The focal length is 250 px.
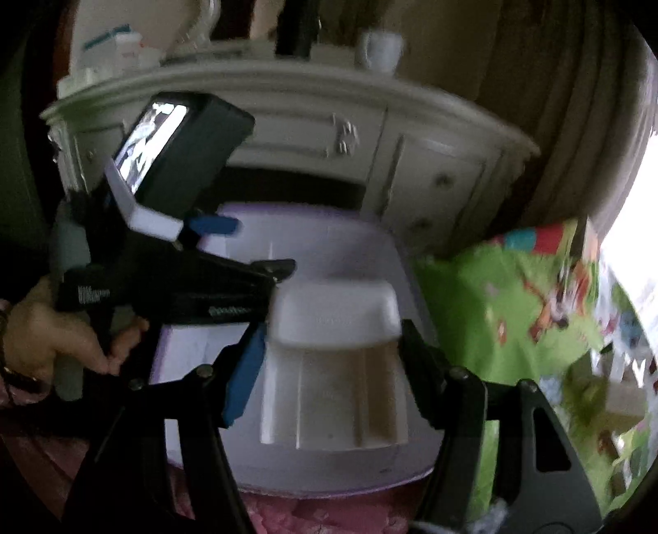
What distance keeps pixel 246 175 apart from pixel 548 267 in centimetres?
59.4

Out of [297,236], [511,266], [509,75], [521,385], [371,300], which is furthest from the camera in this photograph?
[509,75]

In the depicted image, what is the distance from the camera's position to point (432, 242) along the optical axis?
0.537m

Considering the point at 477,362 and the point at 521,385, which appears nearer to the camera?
the point at 521,385

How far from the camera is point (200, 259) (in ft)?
0.383

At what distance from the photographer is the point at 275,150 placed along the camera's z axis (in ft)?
1.377

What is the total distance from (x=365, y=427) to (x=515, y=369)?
0.216 m

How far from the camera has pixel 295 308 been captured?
112 mm

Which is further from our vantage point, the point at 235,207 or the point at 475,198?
the point at 475,198

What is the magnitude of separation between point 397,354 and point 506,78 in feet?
2.396

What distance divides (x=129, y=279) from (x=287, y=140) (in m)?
0.388

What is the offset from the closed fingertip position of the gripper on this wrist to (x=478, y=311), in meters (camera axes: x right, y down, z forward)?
(0.146, 0.019, 0.092)

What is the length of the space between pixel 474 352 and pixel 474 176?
379mm

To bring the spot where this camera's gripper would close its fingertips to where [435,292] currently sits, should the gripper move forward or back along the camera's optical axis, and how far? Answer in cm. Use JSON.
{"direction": "forward", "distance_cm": 13.2}

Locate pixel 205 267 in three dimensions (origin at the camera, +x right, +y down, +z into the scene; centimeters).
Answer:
(-6.4, 0.5, 11.7)

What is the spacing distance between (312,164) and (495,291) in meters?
0.359

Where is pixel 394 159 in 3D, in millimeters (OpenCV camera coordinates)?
(109, -172, 411)

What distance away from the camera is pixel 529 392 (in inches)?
2.27

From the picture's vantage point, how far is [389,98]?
32.7 centimetres

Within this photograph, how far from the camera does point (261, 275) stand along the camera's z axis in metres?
0.145

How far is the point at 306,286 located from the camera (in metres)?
0.118

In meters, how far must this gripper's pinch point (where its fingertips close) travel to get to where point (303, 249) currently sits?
0.250

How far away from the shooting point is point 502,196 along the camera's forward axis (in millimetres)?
463

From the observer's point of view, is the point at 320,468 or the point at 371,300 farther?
the point at 320,468

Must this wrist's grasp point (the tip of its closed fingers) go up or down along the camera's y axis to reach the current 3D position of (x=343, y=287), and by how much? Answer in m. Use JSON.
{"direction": "up", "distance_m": 0.022}

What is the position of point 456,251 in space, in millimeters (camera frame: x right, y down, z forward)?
(307, -14, 570)

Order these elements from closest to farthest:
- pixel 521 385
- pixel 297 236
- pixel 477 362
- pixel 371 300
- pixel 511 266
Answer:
pixel 521 385
pixel 371 300
pixel 477 362
pixel 511 266
pixel 297 236
